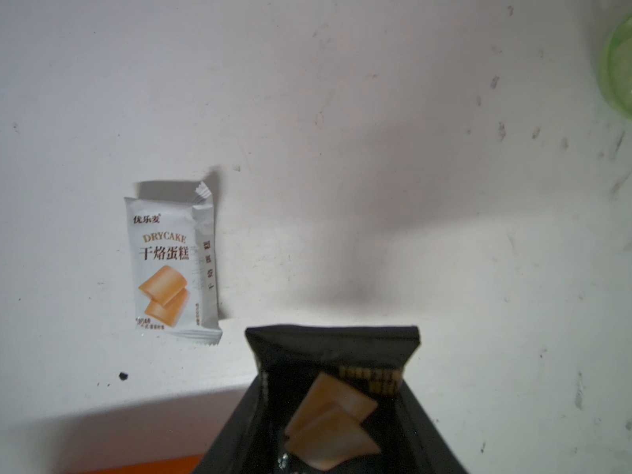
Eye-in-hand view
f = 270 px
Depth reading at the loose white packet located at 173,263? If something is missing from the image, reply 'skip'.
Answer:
15.5 cm.
